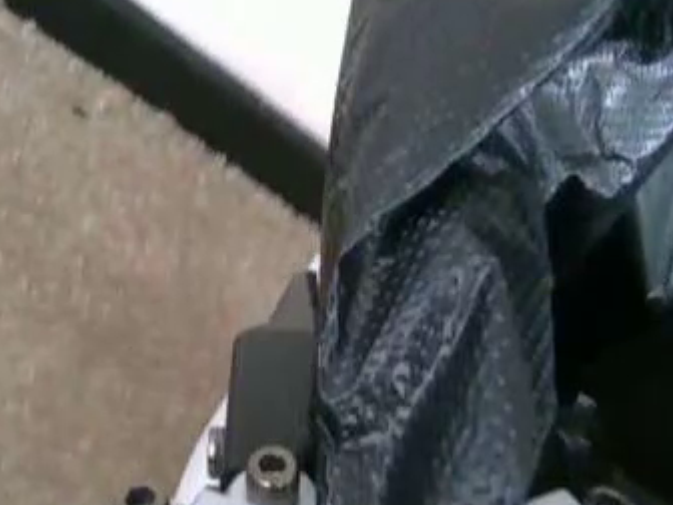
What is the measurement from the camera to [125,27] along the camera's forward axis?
15.55 inches

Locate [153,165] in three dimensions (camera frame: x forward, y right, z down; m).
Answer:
(0.420, -0.120, -0.043)

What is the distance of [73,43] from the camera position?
0.402 meters

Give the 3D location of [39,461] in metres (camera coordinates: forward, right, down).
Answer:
(0.313, -0.152, 0.080)

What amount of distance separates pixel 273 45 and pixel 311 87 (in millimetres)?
34

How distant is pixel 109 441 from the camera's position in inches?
13.40

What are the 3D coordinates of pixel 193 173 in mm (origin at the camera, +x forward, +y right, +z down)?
(439, -98, -40)

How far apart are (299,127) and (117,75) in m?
0.123

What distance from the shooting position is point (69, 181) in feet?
1.236

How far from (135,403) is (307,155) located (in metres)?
0.180

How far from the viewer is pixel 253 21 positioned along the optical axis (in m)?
0.391

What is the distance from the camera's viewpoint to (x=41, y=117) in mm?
378

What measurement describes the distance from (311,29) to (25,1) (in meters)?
0.174

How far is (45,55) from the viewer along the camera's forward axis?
0.394 meters

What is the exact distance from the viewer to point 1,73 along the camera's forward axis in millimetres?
370

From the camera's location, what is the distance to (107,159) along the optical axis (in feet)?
1.309
